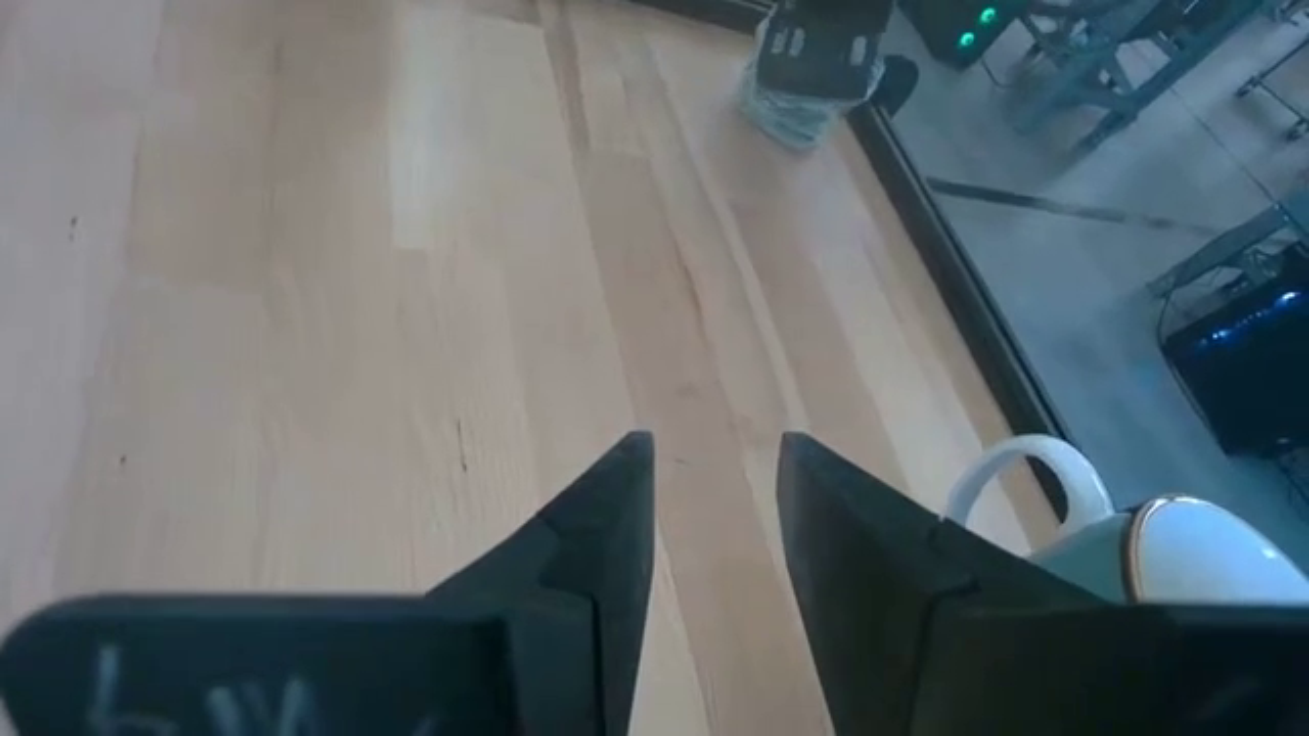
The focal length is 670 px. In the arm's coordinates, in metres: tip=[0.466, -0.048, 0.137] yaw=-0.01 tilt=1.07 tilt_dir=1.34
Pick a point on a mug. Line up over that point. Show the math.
Mug: at (1170, 550)
Spot straight below the gripper: (515, 680)
Error right in the picture ~ 0.164 m
Error up in the picture ~ 0.025 m
Picture right, in the arm's axes = (cos(yaw), sin(yaw)) = (cos(-0.01), sin(-0.01)) = (1.000, -0.010)
Picture up, in the arm's axes = (-sin(yaw), cos(yaw)) = (0.010, 1.000)
Move = error right * picture right + error up * picture up = 0.164 * (1.000, -0.010) + 0.025 * (0.010, 1.000) = (0.164, 0.023) m
New position = tip + move = (0.466, -0.048) + (0.164, 0.023) = (0.630, -0.025) m
Distance to move = sqrt(0.164**2 + 0.023**2) = 0.166 m
Lined up already (within 0.02 m)? 0.166 >= 0.02, so no
